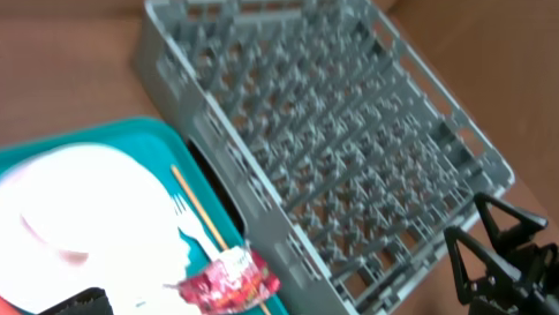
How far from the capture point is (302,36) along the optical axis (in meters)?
0.723

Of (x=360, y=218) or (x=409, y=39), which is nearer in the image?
(x=360, y=218)

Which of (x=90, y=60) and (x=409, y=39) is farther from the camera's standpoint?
(x=409, y=39)

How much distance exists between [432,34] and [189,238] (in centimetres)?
84.7

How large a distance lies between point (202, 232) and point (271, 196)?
10.5 centimetres

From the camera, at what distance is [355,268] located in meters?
0.507

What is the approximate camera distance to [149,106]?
20.97 inches

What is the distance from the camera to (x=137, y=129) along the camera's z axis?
495mm

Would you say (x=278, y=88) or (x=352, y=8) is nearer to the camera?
(x=278, y=88)

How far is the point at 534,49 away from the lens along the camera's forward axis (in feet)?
2.680

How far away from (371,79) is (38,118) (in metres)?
0.584

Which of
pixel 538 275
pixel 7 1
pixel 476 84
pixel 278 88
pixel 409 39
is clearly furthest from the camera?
pixel 409 39

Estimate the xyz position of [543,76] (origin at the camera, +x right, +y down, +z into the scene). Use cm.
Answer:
(58.4, -17.9, 81.3)

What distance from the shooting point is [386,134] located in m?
0.691

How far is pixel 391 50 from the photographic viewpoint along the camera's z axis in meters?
0.767

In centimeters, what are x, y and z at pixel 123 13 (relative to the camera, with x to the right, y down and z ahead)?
(-24.1, -22.3, 59.5)

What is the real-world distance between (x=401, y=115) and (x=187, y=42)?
17.07 inches

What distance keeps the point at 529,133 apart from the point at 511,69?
0.154m

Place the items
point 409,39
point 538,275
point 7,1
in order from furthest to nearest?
point 409,39 → point 7,1 → point 538,275

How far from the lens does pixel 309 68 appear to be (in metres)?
0.691

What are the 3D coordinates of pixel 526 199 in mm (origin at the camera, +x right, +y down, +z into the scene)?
(575, 97, 846)

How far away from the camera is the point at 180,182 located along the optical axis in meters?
0.482

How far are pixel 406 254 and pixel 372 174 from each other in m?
0.136
